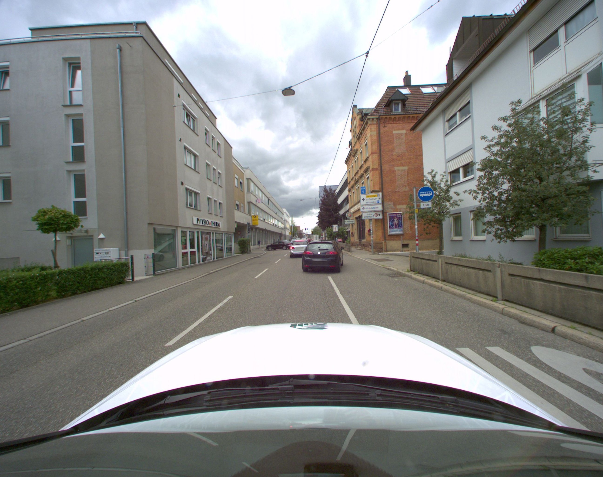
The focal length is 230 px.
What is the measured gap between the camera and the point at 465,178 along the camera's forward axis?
11.1 metres

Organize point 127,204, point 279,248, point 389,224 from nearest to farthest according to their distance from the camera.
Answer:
1. point 127,204
2. point 389,224
3. point 279,248

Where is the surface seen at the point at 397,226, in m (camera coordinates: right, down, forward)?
(7.76, -0.92, 19.17)

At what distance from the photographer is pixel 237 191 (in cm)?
3390

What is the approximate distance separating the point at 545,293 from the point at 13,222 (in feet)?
65.8

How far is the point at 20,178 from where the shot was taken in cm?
1113

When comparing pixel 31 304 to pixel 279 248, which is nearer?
pixel 31 304

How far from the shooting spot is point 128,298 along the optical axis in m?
7.00

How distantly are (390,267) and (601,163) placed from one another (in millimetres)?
6801

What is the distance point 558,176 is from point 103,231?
17020 millimetres

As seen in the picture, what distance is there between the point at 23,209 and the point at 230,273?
415 inches

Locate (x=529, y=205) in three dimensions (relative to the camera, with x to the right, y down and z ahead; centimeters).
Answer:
(621, -87, 625)

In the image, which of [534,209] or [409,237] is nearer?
[534,209]

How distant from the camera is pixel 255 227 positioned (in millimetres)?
43780

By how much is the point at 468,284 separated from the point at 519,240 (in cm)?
454

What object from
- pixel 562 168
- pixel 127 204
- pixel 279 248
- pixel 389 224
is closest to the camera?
pixel 562 168

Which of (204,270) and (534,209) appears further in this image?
(204,270)

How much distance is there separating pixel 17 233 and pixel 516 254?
73.4 ft

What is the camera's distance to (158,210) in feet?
38.9

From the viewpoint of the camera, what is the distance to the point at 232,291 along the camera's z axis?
7.11m

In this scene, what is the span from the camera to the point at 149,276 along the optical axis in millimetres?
11038

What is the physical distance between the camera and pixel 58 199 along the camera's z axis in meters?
11.1

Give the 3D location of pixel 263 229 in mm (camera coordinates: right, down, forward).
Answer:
(-9304, -1751, 50318)
